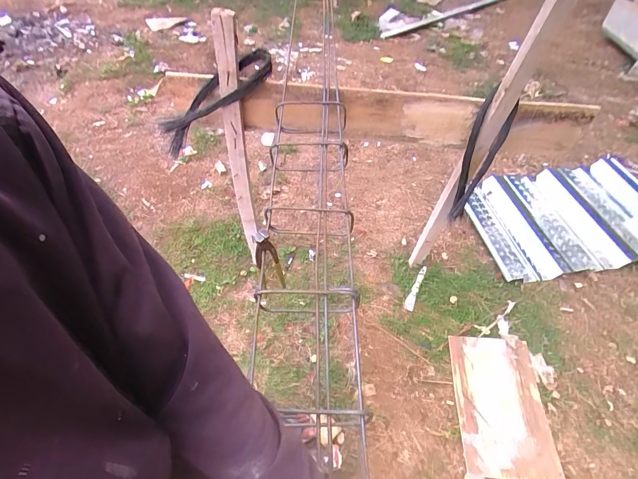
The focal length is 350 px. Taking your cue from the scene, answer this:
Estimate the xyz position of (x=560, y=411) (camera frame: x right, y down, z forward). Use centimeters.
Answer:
(85.9, 61.2, 123.5)

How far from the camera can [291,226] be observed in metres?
1.748

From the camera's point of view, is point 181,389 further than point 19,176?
Yes

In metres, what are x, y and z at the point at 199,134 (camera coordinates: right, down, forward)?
(-0.705, -0.620, 2.047)

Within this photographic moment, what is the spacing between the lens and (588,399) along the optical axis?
127.4 centimetres

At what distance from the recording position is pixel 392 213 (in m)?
1.788

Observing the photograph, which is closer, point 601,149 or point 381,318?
point 381,318

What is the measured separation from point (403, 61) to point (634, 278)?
198.5 centimetres

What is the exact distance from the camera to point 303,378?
4.228ft

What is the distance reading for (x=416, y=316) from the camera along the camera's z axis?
147.9cm

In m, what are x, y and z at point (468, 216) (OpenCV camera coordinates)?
(0.708, -0.111, 1.644)

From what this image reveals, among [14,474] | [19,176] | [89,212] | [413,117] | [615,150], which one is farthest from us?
[615,150]

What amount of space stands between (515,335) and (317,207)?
3.558ft

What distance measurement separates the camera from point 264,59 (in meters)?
0.979

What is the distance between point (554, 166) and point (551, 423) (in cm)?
145.5

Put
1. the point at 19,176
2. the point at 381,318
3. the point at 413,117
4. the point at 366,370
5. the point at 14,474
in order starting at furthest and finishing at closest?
the point at 381,318, the point at 366,370, the point at 413,117, the point at 19,176, the point at 14,474

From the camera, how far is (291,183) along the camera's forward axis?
6.292 ft

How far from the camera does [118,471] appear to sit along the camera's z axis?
9.28 inches

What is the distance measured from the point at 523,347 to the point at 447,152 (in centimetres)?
115.1

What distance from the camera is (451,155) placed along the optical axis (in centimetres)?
203.0

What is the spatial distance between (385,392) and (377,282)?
0.458 meters

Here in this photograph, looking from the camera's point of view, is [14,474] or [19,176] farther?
[19,176]

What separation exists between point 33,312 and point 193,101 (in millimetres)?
1009
